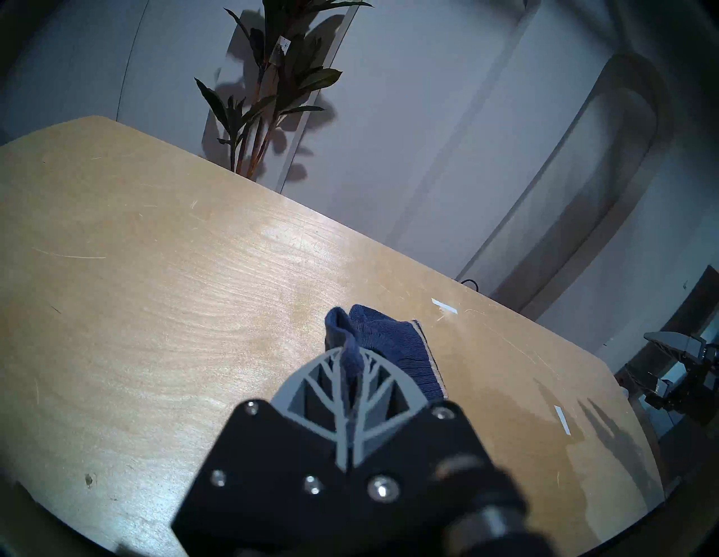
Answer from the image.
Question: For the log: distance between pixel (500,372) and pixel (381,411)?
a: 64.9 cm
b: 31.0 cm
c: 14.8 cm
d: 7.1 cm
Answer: b: 31.0 cm

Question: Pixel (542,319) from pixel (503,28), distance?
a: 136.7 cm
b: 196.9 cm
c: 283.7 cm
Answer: b: 196.9 cm

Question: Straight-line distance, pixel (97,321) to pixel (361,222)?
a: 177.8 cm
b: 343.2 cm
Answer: a: 177.8 cm

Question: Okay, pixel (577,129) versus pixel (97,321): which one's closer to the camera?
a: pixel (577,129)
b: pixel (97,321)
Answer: b: pixel (97,321)

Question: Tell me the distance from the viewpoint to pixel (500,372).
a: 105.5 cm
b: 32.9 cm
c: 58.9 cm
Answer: b: 32.9 cm

